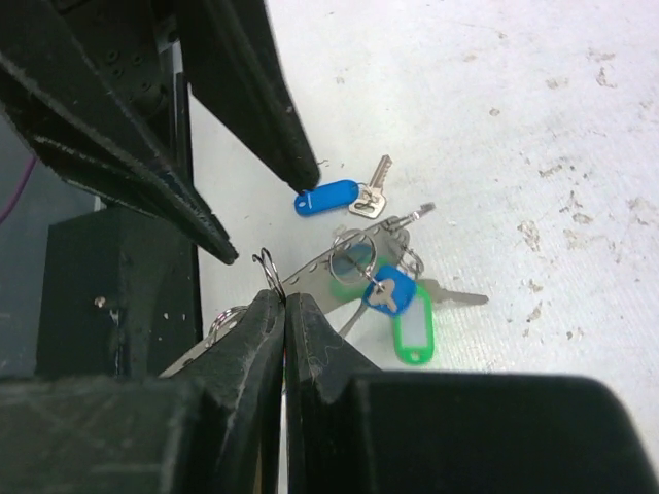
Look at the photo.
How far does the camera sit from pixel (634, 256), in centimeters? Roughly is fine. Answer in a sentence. Along the camera's viewing axis, pixel (634, 256) is 28 centimeters out.
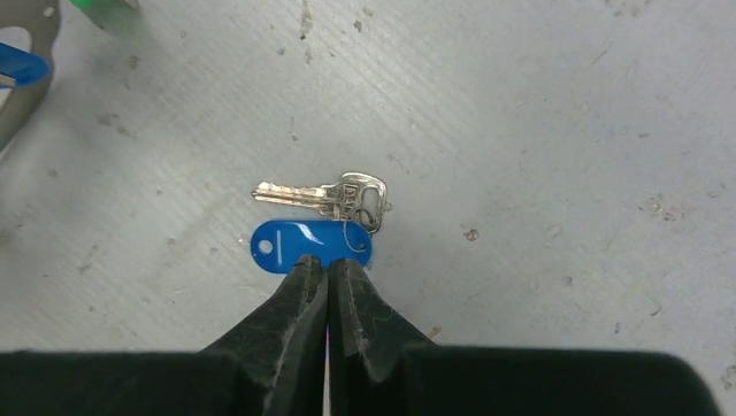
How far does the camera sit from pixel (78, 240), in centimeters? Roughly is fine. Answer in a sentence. Along the camera's viewing axis, pixel (78, 240) is 20 centimeters out.
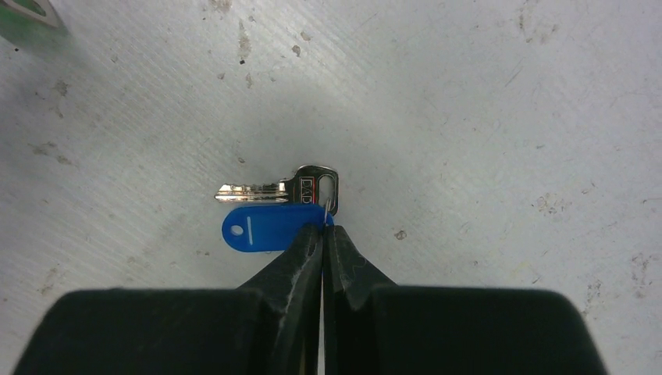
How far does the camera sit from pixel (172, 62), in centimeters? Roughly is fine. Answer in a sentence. Along the camera's viewing axis, pixel (172, 62) is 13 centimeters out.
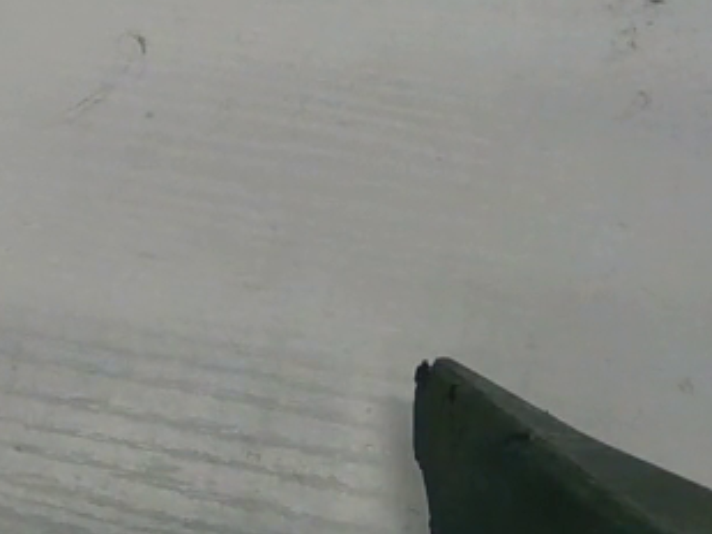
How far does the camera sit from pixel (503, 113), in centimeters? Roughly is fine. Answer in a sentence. Along the camera's viewing axis, pixel (503, 113) is 19 centimeters out.
